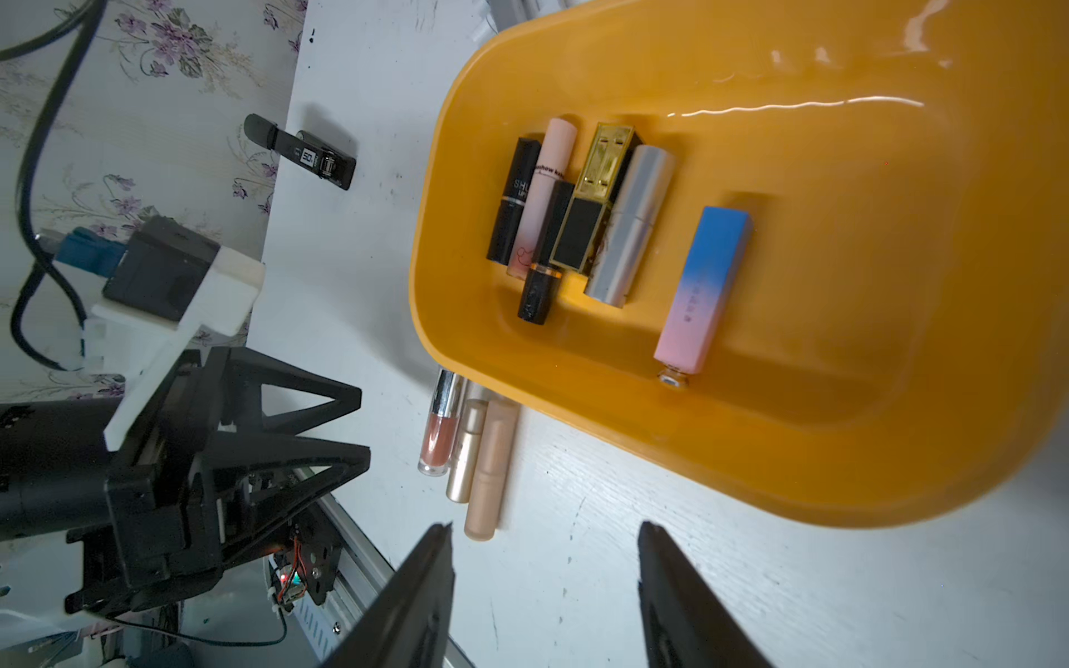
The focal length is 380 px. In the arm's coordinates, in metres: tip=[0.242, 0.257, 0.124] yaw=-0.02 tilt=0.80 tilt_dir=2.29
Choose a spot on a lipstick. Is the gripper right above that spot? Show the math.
Lipstick: pixel (525, 158)
Spot straight below the gripper: (672, 459)
Error right in the image ≈ -0.079 m
Error up in the image ≈ 0.163 m
Image right, in the arm's axes = (cos(yaw), sin(yaw)) = (cos(-0.02), sin(-0.02)) = (1.000, -0.020)
Image up, in the arm's axes = (-sin(yaw), cos(yaw)) = (0.020, 1.000)
Move = error right * image right + error up * image up = -0.079 * (1.000, -0.020) + 0.163 * (0.020, 1.000) = (-0.076, 0.165) m
New position = tip + move = (0.242, 0.257) + (-0.076, 0.165) = (0.166, 0.422) m
Distance to move = sqrt((-0.076)^2 + 0.165^2) = 0.182 m
Lined up (within 0.02 m)? 0.182 >= 0.02, so no
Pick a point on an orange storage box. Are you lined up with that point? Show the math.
Orange storage box: pixel (870, 121)
Spot straight below the gripper: (672, 459)
Error right in the image ≈ 0.084 m
Error up in the image ≈ 0.136 m
Image right, in the arm's axes = (cos(yaw), sin(yaw)) = (cos(-0.02), sin(-0.02)) = (1.000, -0.020)
Image up, in the arm's axes = (-sin(yaw), cos(yaw)) = (0.020, 1.000)
Move = error right * image right + error up * image up = 0.084 * (1.000, -0.020) + 0.136 * (0.020, 1.000) = (0.087, 0.134) m
New position = tip + move = (0.242, 0.257) + (0.087, 0.134) = (0.329, 0.391) m
Distance to move = sqrt(0.087^2 + 0.134^2) = 0.160 m
Lined up (within 0.02 m)? 0.160 >= 0.02, so no
